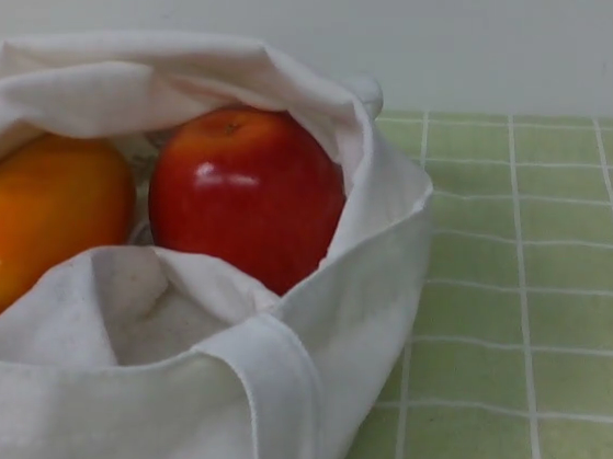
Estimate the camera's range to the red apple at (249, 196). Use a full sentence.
The camera is separated from the red apple at (249, 196) by 35.4 centimetres.

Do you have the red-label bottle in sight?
No.

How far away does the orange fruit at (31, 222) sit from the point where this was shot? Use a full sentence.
The distance from the camera to the orange fruit at (31, 222) comes out to 34.9 centimetres.

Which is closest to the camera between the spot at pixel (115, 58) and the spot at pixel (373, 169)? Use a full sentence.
Looking at the spot at pixel (115, 58) and the spot at pixel (373, 169), what sits nearer the lens is the spot at pixel (373, 169).

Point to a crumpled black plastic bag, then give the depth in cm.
I can't see the crumpled black plastic bag here.

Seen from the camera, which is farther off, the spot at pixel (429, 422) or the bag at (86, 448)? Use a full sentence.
Between the spot at pixel (429, 422) and the bag at (86, 448), the more distant from the lens is the spot at pixel (429, 422).

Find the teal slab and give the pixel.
I can't answer that: there isn't a teal slab in the photo.

